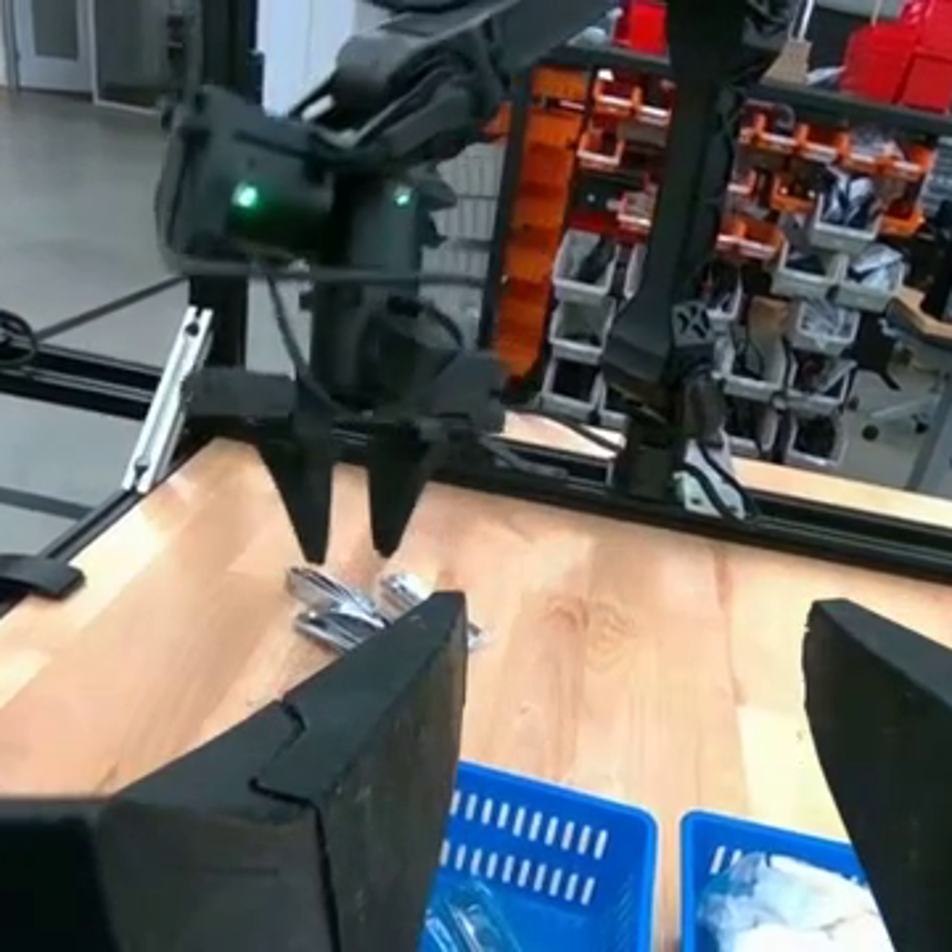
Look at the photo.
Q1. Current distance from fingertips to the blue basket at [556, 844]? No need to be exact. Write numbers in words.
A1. Twenty-eight centimetres.

